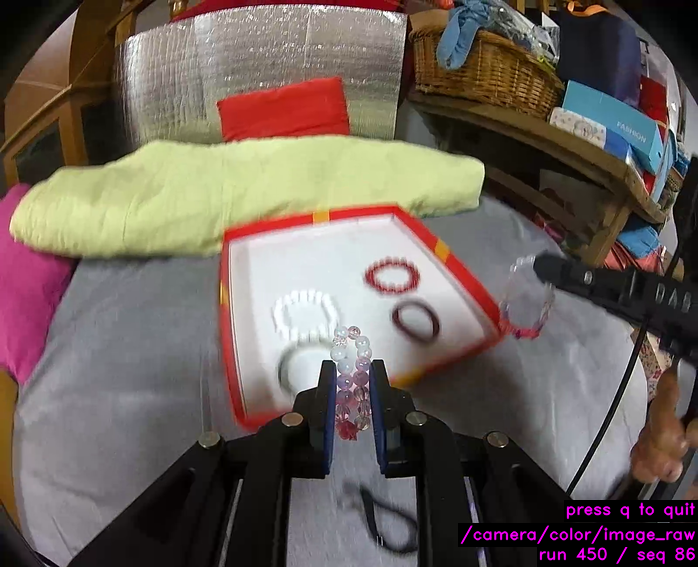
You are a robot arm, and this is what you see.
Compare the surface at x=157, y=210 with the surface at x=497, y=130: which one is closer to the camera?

the surface at x=157, y=210

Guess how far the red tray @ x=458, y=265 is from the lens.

around 301 mm

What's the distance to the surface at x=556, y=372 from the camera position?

around 225 mm

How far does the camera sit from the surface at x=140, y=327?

around 244 mm

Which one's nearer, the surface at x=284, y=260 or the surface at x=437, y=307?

the surface at x=437, y=307

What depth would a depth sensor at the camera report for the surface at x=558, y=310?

around 299 mm

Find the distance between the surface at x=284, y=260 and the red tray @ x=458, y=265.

around 215 mm

